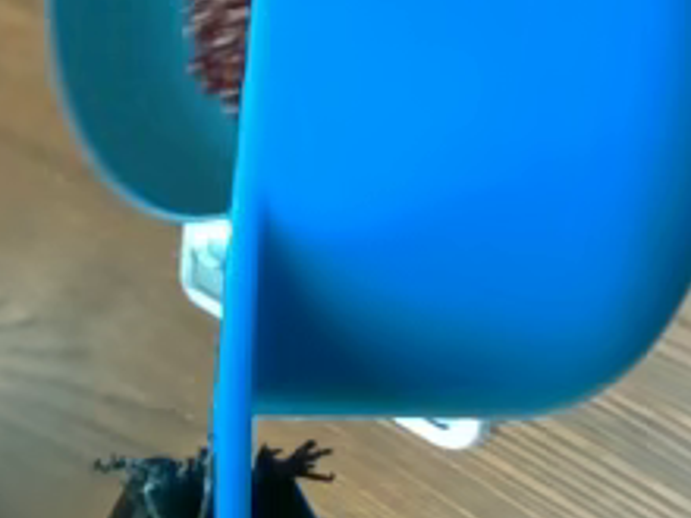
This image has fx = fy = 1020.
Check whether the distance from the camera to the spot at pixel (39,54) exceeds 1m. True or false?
false
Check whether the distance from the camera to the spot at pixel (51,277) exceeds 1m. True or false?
false
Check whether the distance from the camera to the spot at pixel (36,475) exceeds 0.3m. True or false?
true
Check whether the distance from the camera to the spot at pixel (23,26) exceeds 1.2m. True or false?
false
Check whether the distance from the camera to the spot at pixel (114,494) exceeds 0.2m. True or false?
true
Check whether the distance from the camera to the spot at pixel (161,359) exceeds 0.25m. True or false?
true
